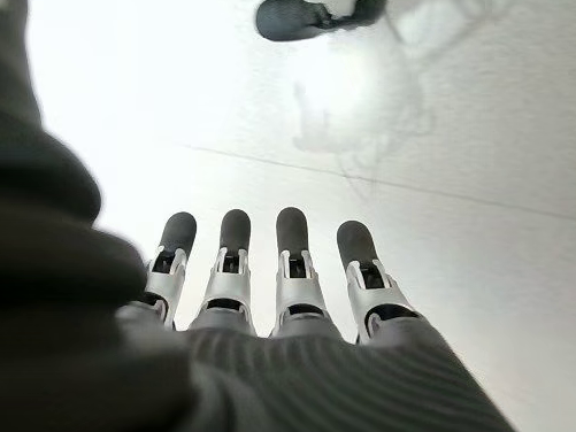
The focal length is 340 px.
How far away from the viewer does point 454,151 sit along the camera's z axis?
0.562 meters

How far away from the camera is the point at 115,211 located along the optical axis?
72.6 centimetres

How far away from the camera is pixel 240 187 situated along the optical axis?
645 millimetres

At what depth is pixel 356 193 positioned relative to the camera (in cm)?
61.7

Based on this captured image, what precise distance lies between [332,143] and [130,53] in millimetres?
380

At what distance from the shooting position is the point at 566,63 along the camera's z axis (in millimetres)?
488

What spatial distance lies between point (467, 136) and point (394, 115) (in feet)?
0.348

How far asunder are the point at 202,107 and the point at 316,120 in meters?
0.198

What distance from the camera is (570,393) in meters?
0.711

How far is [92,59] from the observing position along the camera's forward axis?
578 mm

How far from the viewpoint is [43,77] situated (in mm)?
607

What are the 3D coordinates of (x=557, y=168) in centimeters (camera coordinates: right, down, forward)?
(37.7, -6.7, 54.6)

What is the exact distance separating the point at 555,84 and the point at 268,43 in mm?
387

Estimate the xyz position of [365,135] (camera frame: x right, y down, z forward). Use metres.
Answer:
(0.120, -0.129, 0.573)

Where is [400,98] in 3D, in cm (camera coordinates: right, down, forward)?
(16.3, -17.4, 54.0)

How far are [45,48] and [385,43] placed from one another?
23.20 inches

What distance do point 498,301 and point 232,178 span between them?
523mm

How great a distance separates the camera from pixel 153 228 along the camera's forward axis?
0.726 metres
